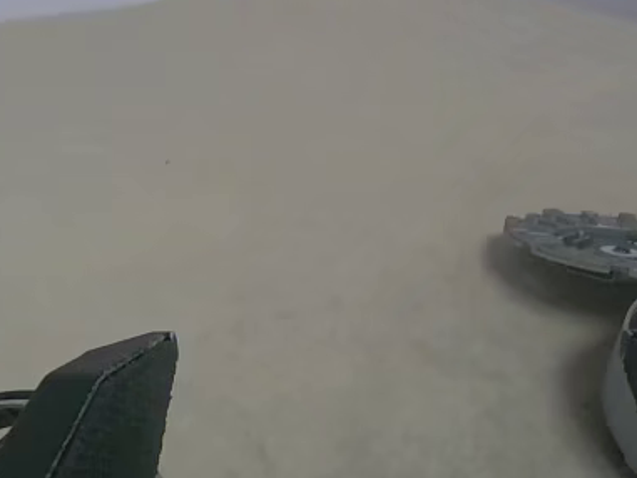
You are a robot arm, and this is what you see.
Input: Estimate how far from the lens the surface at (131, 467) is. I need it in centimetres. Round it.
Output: Approximately 8 centimetres
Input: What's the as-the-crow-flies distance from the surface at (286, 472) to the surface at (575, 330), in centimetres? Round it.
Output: Approximately 11 centimetres
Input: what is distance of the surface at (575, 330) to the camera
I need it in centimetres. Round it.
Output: Approximately 22 centimetres
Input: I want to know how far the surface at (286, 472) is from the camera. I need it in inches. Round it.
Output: Approximately 7 inches
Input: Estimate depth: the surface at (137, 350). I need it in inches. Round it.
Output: Approximately 3 inches
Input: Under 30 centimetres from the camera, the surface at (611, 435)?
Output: Yes
